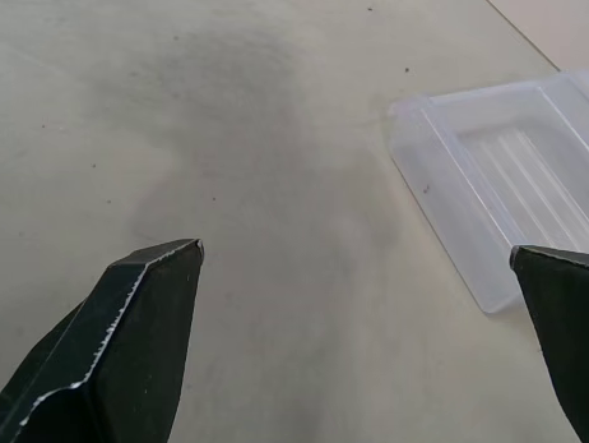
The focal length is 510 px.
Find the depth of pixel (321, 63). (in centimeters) Its depth is about 26.1 cm.
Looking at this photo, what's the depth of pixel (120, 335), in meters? I'd estimate 0.066 m.
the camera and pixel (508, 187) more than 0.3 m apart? No
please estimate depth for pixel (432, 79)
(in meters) Looks like 0.269 m.
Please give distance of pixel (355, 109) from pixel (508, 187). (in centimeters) Best guess: 8.3 cm.
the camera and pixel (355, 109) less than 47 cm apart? Yes
